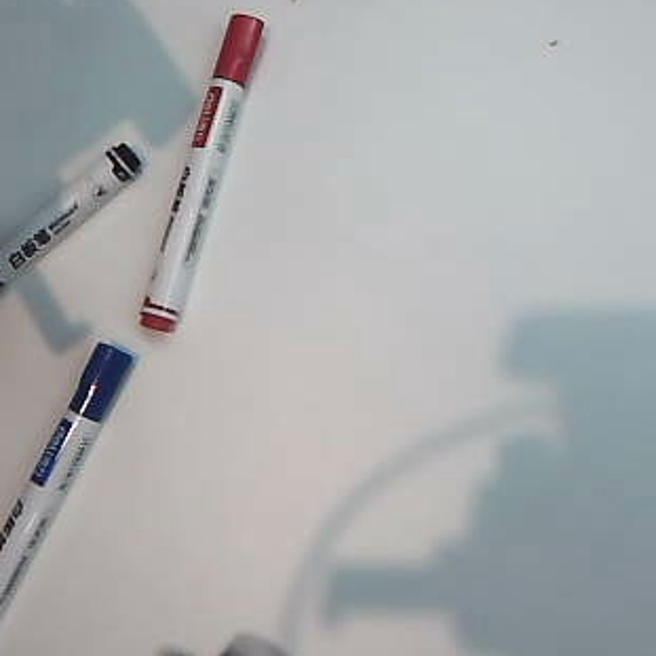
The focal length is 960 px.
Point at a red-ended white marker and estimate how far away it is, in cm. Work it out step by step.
Pixel: (199, 182)
Endpoints: (156, 330), (248, 16)
Apparent size = sqrt((248 - 156)^2 + (330 - 16)^2) = 327 px
True size: about 14.4 cm
Depth = focal length * true size / apparent size = 960 * 14.4 / 327 = 42.3 cm
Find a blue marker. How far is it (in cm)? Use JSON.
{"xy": [60, 462], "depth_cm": 40.1}
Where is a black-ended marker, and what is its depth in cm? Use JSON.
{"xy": [114, 167], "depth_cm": 42.0}
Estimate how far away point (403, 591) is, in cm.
38.8
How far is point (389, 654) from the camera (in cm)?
38.5
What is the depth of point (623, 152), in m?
0.41
